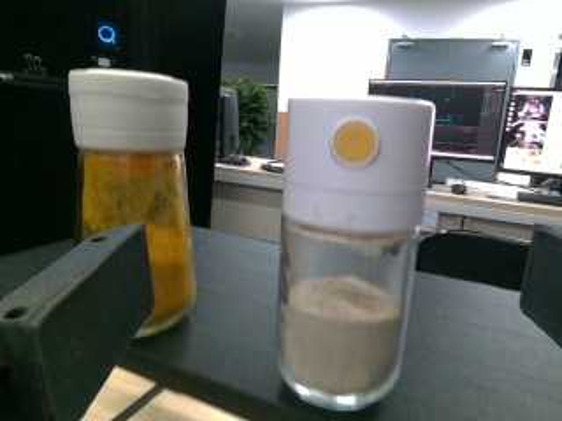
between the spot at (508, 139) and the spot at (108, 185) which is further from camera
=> spot at (508, 139)
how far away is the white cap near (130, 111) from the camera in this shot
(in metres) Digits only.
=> 0.20
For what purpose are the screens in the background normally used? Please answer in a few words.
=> Displaying computer output
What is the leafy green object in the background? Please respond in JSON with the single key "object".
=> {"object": "plant"}
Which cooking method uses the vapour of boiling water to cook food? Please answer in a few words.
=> Steaming
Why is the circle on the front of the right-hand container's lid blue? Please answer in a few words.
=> It is yellow, not blue.
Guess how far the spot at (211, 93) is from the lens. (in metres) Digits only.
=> 1.50
